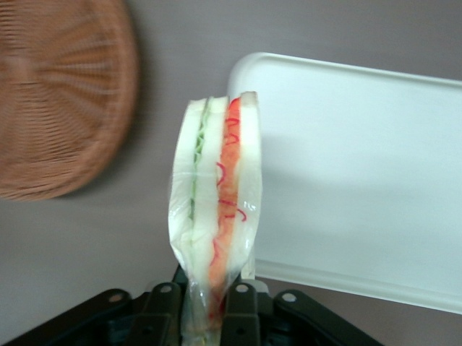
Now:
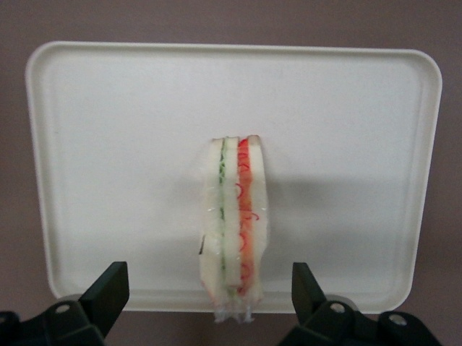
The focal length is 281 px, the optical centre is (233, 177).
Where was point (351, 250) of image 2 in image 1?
out of view
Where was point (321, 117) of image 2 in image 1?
out of view
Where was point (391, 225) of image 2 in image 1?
out of view
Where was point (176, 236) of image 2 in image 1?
[316, 223]
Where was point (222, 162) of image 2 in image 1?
moved
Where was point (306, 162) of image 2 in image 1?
[446, 178]
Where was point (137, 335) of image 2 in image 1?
hidden
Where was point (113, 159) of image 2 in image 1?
[280, 151]
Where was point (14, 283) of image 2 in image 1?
hidden
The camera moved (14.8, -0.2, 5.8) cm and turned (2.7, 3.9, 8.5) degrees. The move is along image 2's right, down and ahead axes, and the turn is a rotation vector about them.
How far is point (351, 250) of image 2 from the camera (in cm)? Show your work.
In image 1: out of view, so can't triangulate
Depth by eye ≈ 29.4 cm
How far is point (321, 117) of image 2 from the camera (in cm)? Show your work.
In image 1: out of view, so can't triangulate
Depth by eye ≈ 26.9 cm
